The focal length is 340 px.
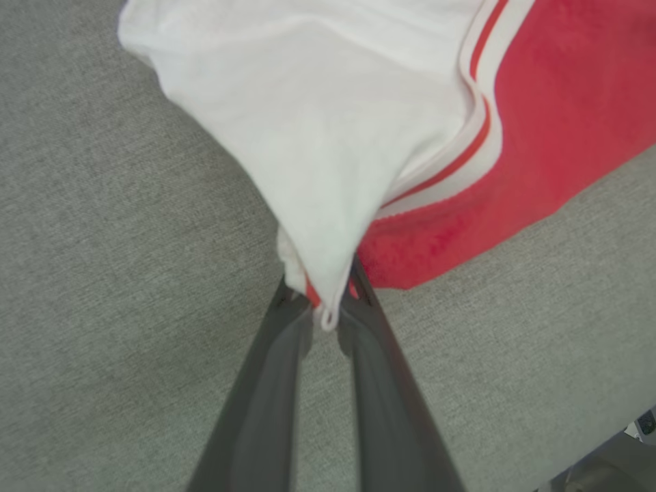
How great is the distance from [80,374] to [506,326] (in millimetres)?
181

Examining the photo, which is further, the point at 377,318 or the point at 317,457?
the point at 317,457

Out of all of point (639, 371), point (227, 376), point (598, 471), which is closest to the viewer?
point (227, 376)

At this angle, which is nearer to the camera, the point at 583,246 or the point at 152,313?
the point at 152,313

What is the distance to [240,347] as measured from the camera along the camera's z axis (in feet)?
0.44

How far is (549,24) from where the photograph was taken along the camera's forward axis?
13.9 centimetres

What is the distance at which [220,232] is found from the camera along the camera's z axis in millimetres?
129

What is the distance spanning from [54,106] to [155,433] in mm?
135

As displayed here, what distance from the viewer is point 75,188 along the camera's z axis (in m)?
0.12

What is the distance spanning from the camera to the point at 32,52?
0.377 ft

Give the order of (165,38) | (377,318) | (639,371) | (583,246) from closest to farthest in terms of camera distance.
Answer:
(377,318) < (165,38) < (583,246) < (639,371)

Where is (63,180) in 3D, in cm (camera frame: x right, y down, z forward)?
(-10.1, -2.5, 11.9)

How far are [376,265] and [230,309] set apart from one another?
0.198ft

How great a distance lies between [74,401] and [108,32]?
0.478ft

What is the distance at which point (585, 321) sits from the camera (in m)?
0.16

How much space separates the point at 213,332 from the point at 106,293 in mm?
44

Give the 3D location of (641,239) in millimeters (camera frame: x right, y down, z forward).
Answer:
(153, -3, 163)

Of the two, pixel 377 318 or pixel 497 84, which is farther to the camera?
pixel 497 84

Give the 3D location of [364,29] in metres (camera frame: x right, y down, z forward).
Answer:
(0.014, -0.082, 0.123)

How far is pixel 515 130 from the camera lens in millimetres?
138

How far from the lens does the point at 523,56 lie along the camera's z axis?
0.454 ft

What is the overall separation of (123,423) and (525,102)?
212 millimetres

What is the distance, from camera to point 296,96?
0.11 m
